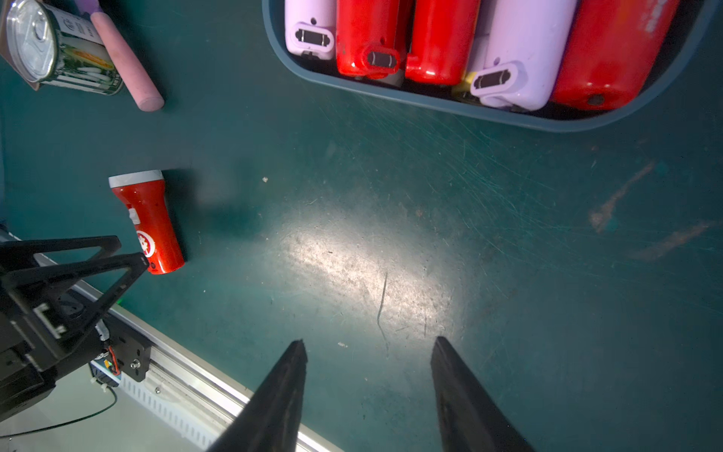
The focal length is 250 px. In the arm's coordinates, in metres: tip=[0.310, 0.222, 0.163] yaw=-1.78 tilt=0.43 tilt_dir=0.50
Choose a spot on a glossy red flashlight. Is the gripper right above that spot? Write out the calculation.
Glossy red flashlight: pixel (139, 189)
Going straight down, the gripper lands at: (412, 251)
Gap right in the picture ≈ -0.296 m
Gap up in the picture ≈ 0.051 m
Picture right, in the arm's axes = (cos(yaw), sin(yaw)) = (cos(-1.78), sin(-1.78)) = (-0.208, -0.978)
Picture up, in the arm's axes = (-sin(yaw), cos(yaw)) = (0.978, -0.208)
Move = gap right * picture right + gap up * picture up = -0.296 * (-0.208, -0.978) + 0.051 * (0.978, -0.208) = (0.111, 0.279) m
New position = tip + move = (0.310, 0.222) + (0.111, 0.279) = (0.421, 0.501) m
Length of the move = sqrt(0.111^2 + 0.279^2) = 0.300 m
Lined up (within 0.02 m)? 0.300 >= 0.02, so no
